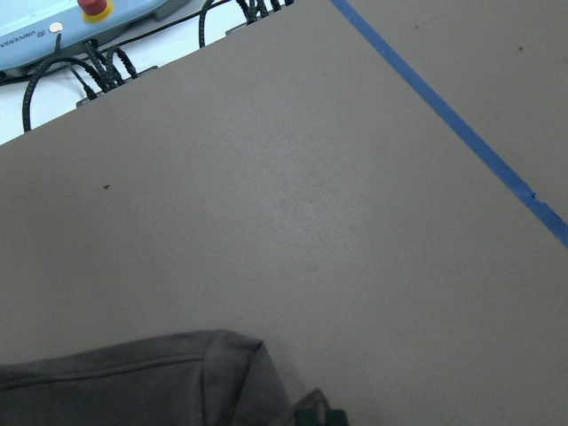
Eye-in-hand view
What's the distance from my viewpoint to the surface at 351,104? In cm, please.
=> About 28.5 cm.
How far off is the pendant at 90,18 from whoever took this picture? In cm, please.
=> About 43.4 cm.
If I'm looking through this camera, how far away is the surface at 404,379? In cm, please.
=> About 20.4 cm.
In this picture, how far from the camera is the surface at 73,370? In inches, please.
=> About 8.8 in.
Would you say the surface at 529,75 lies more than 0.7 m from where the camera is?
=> No.
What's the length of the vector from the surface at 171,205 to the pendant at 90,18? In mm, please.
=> About 295 mm.
